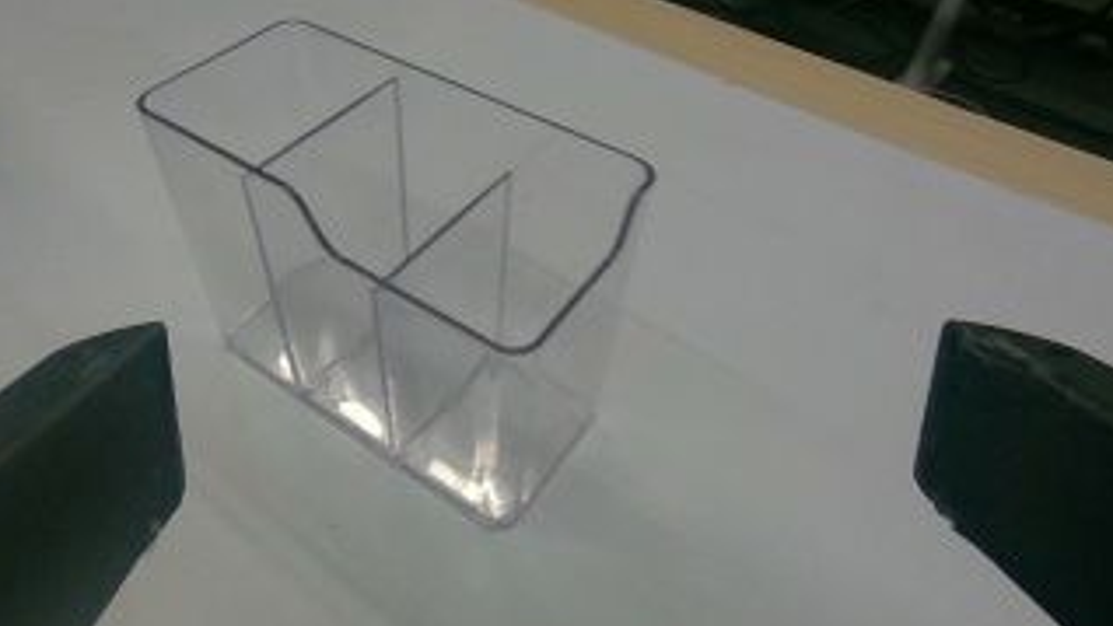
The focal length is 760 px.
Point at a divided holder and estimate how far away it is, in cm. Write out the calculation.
Position in the image: (411, 222)
Endpoints: (308, 402), (440, 82)
Size in pixels = √((440 - 308)² + (402 - 82)²) = 346 px
Physical size ≈ 11.1 cm
Depth = focal length · physical size / size in pixels = 760 · 11.1 / 346 = 24.4 cm
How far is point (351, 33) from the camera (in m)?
0.43
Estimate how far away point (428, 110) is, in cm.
22.2
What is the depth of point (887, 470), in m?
0.25
